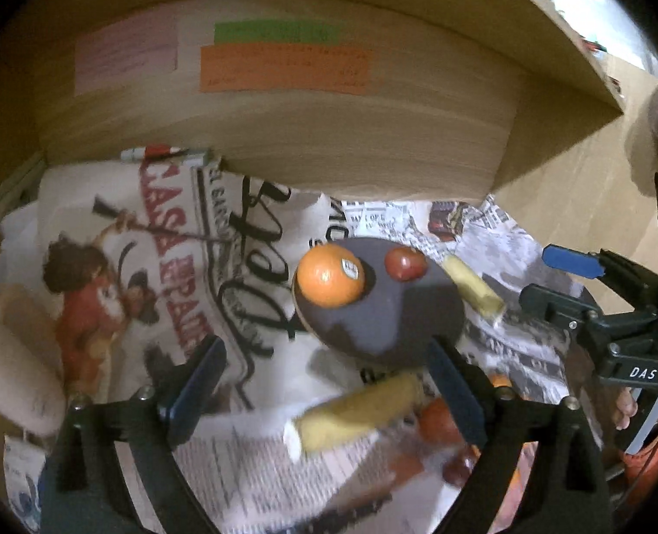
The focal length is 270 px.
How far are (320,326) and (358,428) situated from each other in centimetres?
10.5

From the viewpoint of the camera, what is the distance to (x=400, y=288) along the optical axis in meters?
0.314

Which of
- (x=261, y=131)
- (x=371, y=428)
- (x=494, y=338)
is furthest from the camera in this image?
(x=261, y=131)

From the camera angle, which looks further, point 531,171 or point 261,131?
point 531,171

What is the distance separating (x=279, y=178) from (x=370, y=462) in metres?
0.345

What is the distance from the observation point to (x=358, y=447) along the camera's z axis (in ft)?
0.577

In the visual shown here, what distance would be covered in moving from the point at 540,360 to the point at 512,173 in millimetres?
352

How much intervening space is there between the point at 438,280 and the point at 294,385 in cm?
21.6

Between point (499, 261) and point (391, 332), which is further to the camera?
point (499, 261)

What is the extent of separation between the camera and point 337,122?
0.315 m

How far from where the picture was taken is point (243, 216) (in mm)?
256

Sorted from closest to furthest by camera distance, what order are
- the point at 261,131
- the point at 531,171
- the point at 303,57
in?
the point at 303,57, the point at 261,131, the point at 531,171

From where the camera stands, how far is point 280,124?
0.298 meters

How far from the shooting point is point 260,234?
0.954ft

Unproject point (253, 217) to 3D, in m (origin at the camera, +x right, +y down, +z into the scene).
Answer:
(-0.079, -0.052, 0.269)

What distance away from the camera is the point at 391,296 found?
30.4 cm

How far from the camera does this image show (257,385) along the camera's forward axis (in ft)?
0.691

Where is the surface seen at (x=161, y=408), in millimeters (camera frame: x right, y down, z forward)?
(-50, 43, 60)

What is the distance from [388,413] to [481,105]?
0.465 m

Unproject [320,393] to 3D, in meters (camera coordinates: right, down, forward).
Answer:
(-0.007, 0.110, 0.213)

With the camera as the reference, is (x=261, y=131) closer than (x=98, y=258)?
No

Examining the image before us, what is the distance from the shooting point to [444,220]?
463mm

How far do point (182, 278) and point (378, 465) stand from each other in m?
0.246
